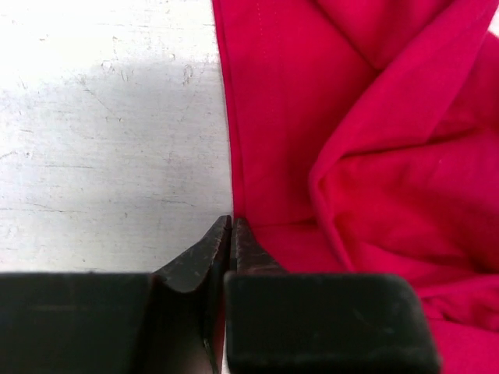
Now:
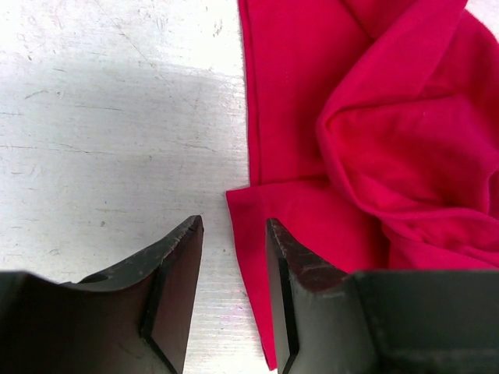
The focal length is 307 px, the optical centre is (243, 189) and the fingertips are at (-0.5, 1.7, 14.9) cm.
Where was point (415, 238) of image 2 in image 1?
[432, 314]
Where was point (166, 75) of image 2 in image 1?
[136, 130]
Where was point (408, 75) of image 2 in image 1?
[417, 115]
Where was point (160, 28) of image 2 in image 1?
[125, 81]
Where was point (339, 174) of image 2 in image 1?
[331, 234]
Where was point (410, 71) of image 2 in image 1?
[419, 110]
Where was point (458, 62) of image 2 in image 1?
[482, 92]
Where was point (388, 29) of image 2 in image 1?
[394, 60]
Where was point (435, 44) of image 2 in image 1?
[449, 77]
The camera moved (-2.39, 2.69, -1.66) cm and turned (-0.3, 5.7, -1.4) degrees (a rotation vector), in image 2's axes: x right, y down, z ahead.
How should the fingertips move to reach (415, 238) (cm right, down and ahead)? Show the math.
Match in image 1: (432, 314)
Lens distortion: small
Without the rotation = (432, 314) rotated by (0.3, -5.7, 1.4) degrees = (389, 310)
Shift in y = 310 - 238 = 72 px
Pixels from centre = 310 - 189 = 121 px
Depth = (focal length * move down - pixels from centre * move ahead) / shift = (307 * 2.69 - 121 * (-1.66)) / 72 = (825.83 - (-200.86)) / 72 = 1026.69 / 72 = 14.3 cm
Right of the camera = (x - centre x) * depth / focal length = (415 - 243) * 14.3 / 307 = 8.0 cm
Down from the camera = (y - centre y) * depth / focal length = (238 - 189) * 14.3 / 307 = 2.3 cm
From the fingertips = (right, down, depth) - fingertips = (8.0, 2.3, 14.3) - (-0.5, 1.7, 14.9) = (8.5, 0.6, -0.6) cm
Between the fingers? no
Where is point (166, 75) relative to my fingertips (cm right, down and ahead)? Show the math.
Match in image 1: (136, 130)
Lens distortion: small
Without the rotation = (136, 130) rotated by (0.3, -5.7, 1.4) degrees = (102, 123)
Shift in x = 102 - 166 = -64 px
Pixels from centre = 102 - 243 = -141 px
Depth = (focal length * move right - pixels from centre * move ahead) / shift = (307 * (-2.39) - (-141) * (-1.66)) / (-64) = (-733.73 - 234.06) / (-64) = -967.79 / (-64) = 15.1 cm
Right of the camera = (x - centre x) * depth / focal length = (166 - 243) * 15.1 / 307 = -3.8 cm
Down from the camera = (y - centre y) * depth / focal length = (75 - 189) * 15.1 / 307 = -5.6 cm
From the fingertips = (right, down, depth) - fingertips = (-3.8, -5.6, 15.1) - (-0.5, 1.7, 14.9) = (-3.3, -7.3, 0.2) cm
Between the fingers? no
